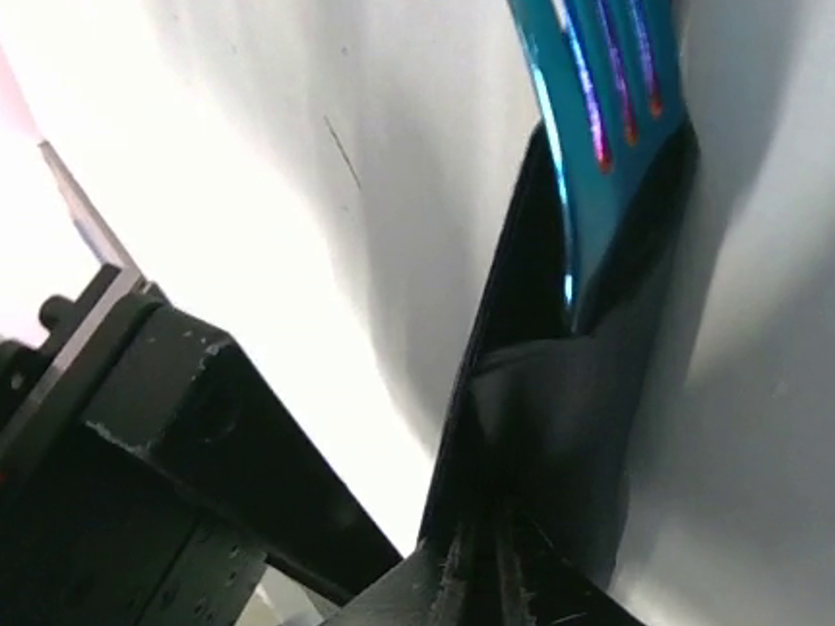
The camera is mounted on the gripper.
Distance from the fingertips to the blue fork: 3.5 inches.
